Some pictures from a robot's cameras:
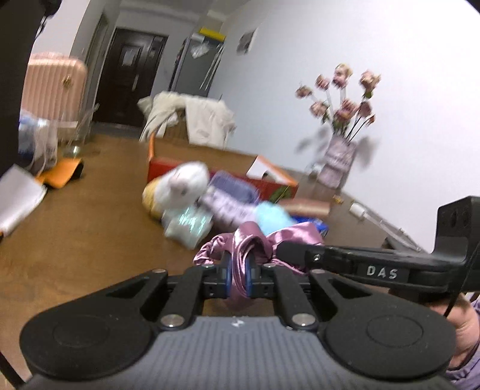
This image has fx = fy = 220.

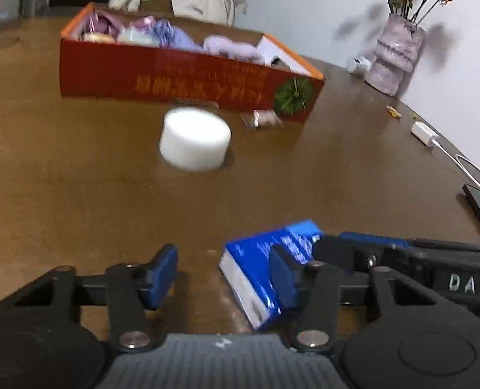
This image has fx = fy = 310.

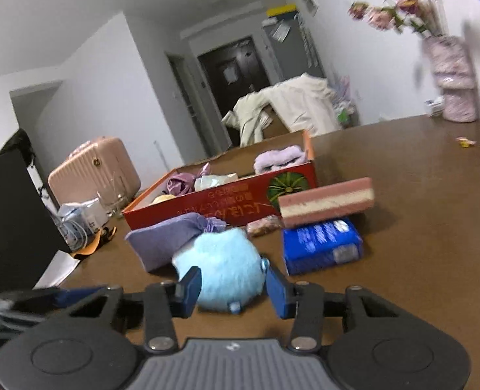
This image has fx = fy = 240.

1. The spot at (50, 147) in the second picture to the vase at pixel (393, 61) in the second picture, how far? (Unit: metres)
about 0.86m
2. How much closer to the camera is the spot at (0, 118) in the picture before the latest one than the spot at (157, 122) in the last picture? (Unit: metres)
2.56m
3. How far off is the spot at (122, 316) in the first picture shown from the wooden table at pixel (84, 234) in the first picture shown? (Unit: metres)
about 0.25m
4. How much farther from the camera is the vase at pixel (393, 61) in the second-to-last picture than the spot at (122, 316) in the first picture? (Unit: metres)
0.68m
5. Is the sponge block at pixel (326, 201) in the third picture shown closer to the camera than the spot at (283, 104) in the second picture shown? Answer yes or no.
yes
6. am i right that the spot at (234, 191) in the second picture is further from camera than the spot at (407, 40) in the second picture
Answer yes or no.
no
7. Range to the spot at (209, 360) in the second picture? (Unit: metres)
about 0.06m
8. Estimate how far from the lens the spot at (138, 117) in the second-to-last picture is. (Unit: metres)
about 0.29m
